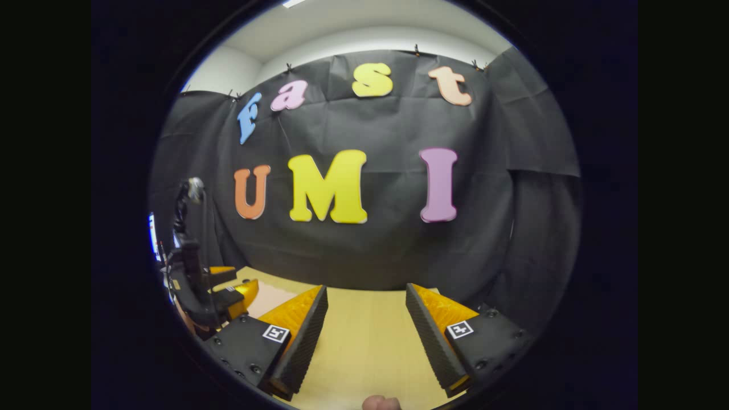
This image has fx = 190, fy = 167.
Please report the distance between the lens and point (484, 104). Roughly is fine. 56 cm.
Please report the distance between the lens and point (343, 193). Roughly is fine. 73 cm.
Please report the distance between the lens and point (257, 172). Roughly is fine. 79 cm.
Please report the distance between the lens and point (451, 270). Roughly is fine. 73 cm.
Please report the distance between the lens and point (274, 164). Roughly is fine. 78 cm.
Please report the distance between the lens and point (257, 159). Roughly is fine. 79 cm.
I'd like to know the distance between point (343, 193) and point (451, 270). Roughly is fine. 59 cm.
